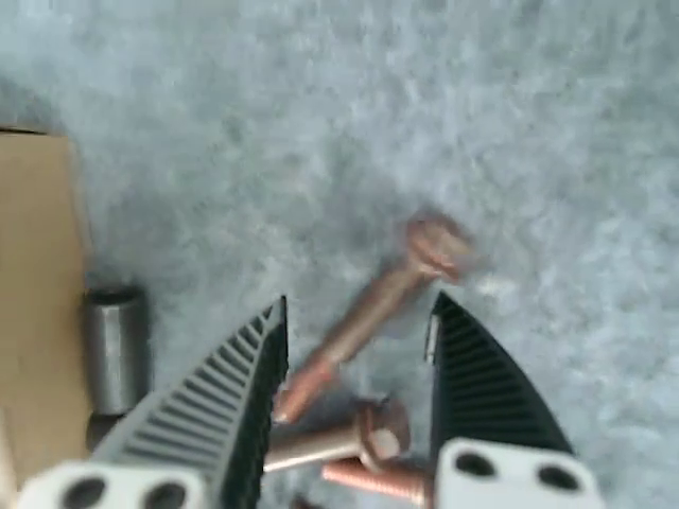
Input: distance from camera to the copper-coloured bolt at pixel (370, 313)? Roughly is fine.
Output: It's 12 cm away.
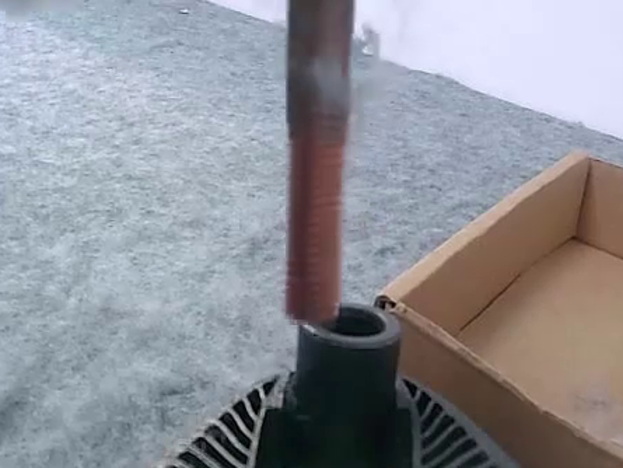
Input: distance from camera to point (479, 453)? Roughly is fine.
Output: It's 10 cm away.
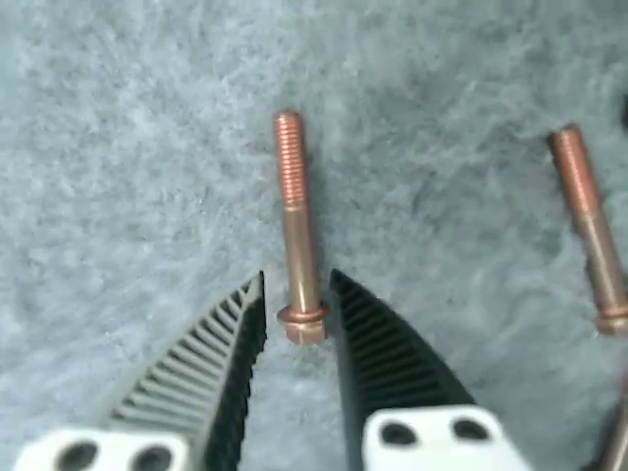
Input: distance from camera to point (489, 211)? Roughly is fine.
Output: It's 14 cm away.
